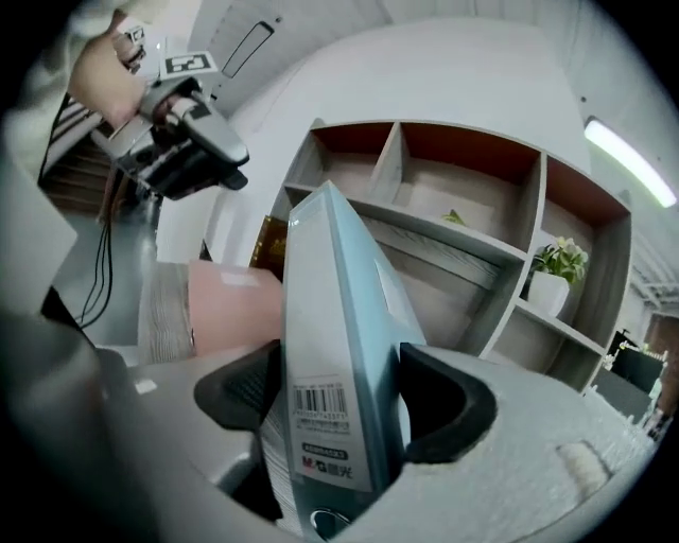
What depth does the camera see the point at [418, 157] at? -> About 36.8 cm
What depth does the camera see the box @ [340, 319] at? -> About 6.9 cm
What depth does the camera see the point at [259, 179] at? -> About 86.6 cm
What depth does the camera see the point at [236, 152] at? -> About 11.7 cm
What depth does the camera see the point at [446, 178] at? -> About 33.5 cm
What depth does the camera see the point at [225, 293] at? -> About 28.6 cm
